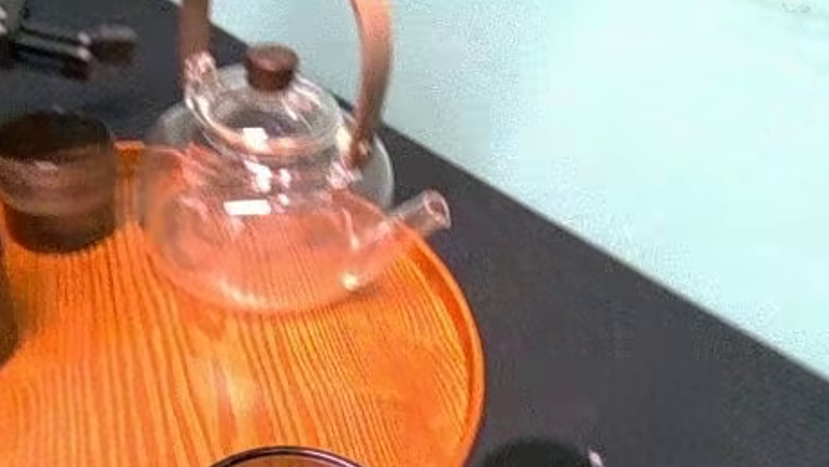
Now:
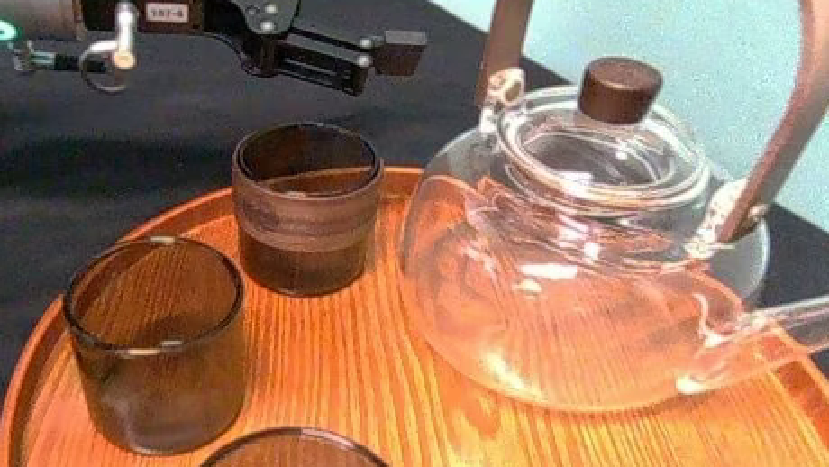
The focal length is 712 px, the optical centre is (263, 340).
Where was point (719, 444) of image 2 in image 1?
[380, 321]
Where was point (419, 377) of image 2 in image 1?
[163, 305]
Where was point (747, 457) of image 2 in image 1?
[399, 330]
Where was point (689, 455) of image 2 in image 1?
[361, 334]
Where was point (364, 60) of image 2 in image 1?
[86, 54]
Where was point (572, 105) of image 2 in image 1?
[244, 80]
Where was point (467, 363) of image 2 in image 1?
[199, 288]
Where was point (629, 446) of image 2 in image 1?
[319, 331]
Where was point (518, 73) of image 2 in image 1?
[207, 59]
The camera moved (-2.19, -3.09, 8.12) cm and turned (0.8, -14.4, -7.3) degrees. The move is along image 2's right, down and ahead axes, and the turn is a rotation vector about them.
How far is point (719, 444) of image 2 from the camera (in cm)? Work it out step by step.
Match in image 1: (380, 321)
Lens distortion: small
With the camera's turn undone = (380, 321) rotated by (-0.8, 14.4, 7.3) degrees = (576, 358)
Disparity in x = 576 − 719 = -143 px
Pixels from centre = 576 − 263 = 313 px
Depth = (focal length × move right − pixels from centre × move ahead) / disparity = (712 × (-2.19) − 313 × 8.12) / (-143) = (-1559.28 − 2541.56) / (-143) = -4100.84 / (-143) = 28.7 cm
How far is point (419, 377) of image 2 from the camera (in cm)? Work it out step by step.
Match in image 1: (163, 305)
Lens distortion: small
With the camera's turn undone = (163, 305) rotated by (-0.8, 14.4, 7.3) degrees = (347, 314)
Disparity in x = 347 − 419 = -72 px
Pixels from centre = 347 − 263 = 84 px
Depth = (focal length × move right − pixels from centre × move ahead) / disparity = (712 × (-2.19) − 84 × 8.12) / (-72) = (-1559.28 − 682.08) / (-72) = -2241.36 / (-72) = 31.1 cm
